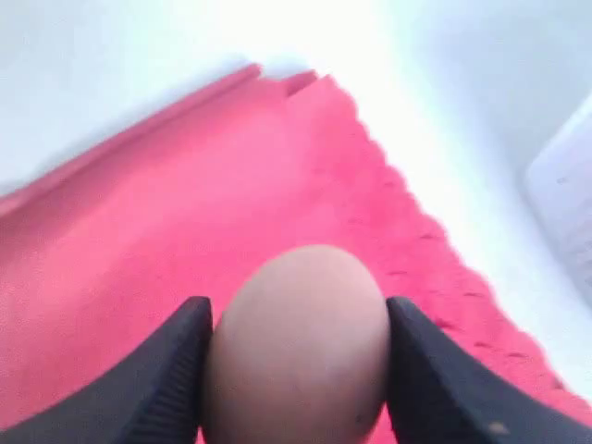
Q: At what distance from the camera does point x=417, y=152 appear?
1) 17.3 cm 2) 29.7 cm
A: 2)
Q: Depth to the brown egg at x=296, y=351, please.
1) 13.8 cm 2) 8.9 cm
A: 2)
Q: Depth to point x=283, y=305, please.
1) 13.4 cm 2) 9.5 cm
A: 2)
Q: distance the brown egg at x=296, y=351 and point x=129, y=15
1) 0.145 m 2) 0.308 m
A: 2)
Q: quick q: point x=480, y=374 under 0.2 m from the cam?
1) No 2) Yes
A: 2)
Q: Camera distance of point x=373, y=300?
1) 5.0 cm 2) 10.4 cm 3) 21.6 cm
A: 2)
